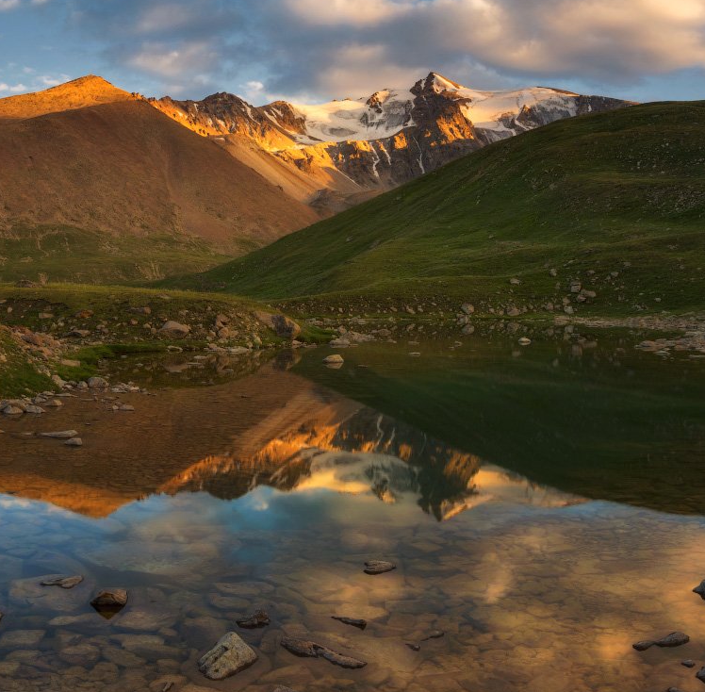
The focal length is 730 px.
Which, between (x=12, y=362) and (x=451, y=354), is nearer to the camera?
(x=12, y=362)

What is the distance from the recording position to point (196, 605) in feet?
42.8

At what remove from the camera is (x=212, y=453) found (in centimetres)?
2522

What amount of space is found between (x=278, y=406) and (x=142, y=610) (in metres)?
22.3

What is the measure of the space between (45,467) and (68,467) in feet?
2.26

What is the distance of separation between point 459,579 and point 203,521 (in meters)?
6.64

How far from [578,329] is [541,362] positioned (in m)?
24.1

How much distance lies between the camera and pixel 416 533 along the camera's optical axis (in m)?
17.6

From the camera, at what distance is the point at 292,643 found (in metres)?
11.7

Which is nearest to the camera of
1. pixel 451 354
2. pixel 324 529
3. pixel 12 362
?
pixel 324 529

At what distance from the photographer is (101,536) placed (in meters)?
16.4

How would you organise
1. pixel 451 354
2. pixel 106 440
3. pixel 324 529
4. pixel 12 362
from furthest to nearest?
pixel 451 354, pixel 12 362, pixel 106 440, pixel 324 529

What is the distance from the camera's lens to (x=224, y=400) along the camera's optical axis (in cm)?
3621

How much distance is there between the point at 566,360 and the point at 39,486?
41871 mm

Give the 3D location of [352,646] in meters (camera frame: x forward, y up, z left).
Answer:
(11.81, -4.98, 0.00)

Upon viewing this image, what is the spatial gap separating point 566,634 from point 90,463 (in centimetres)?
1596

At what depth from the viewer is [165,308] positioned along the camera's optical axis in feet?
221

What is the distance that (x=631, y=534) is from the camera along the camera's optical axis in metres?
17.7

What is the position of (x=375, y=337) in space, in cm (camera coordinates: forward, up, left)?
(7457, 67, -222)

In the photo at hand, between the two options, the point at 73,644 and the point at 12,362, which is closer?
the point at 73,644

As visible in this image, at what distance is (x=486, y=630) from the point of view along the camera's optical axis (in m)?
12.5

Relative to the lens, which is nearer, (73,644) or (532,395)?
(73,644)

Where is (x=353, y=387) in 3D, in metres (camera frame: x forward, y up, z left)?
(42.07, -2.46, -0.04)
